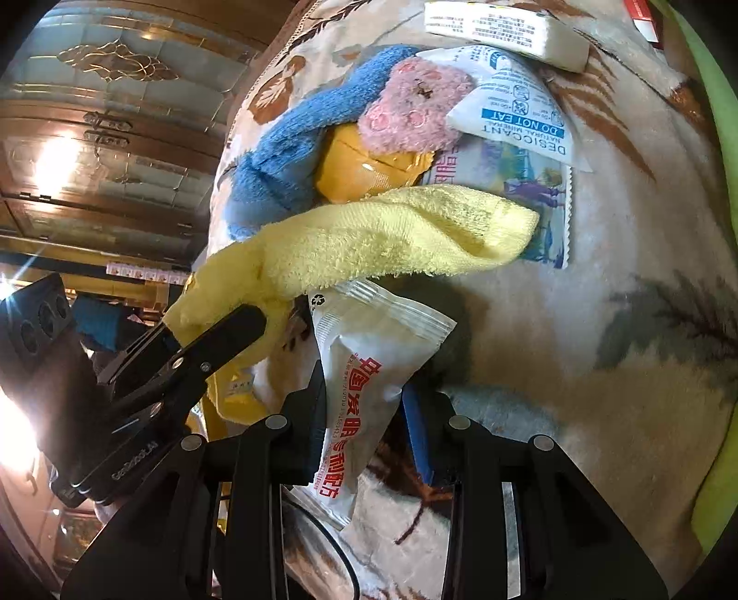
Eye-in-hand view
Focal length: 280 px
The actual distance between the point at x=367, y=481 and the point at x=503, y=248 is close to 6 in.
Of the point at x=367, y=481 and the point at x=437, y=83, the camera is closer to the point at x=437, y=83.
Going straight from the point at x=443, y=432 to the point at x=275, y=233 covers 4 in.
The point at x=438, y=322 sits 4 in from the camera.
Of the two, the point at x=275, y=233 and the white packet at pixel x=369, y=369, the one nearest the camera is the white packet at pixel x=369, y=369.
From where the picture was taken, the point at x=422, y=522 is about 5 in away.
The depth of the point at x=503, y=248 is 4 in.
